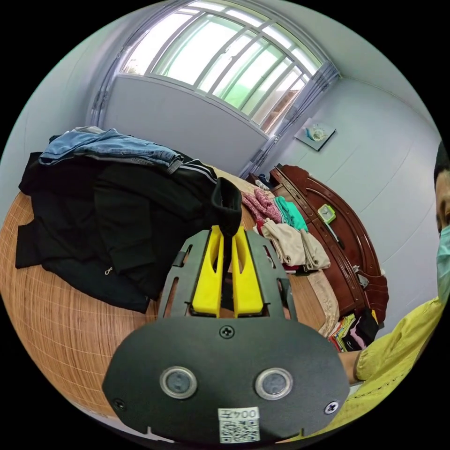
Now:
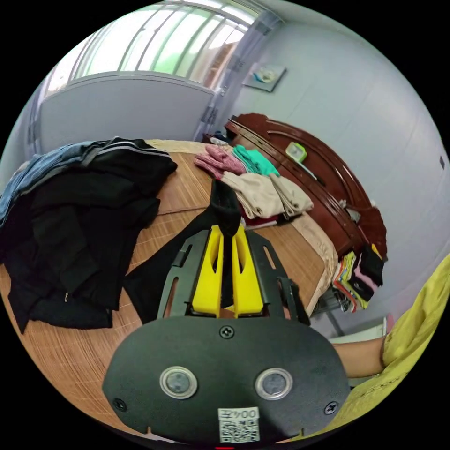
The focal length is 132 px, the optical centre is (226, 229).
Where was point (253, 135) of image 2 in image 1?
[293, 188]
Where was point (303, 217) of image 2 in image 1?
[318, 273]
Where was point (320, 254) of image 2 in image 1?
[324, 309]
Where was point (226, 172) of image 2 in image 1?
[268, 219]
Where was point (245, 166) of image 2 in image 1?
[282, 216]
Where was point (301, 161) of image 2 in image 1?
[328, 223]
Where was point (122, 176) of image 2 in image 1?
[195, 194]
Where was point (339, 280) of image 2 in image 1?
[334, 336]
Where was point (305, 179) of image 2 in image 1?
[328, 239]
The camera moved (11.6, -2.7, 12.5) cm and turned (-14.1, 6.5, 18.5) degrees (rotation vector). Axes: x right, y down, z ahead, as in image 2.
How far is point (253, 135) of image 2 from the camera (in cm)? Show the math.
Match in image 1: (293, 188)
Lens distortion: too large to triangulate
Depth ≈ 132.3 cm
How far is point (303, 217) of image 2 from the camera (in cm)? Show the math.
Match in image 1: (318, 273)
Lens distortion: too large to triangulate
Depth ≈ 100.2 cm
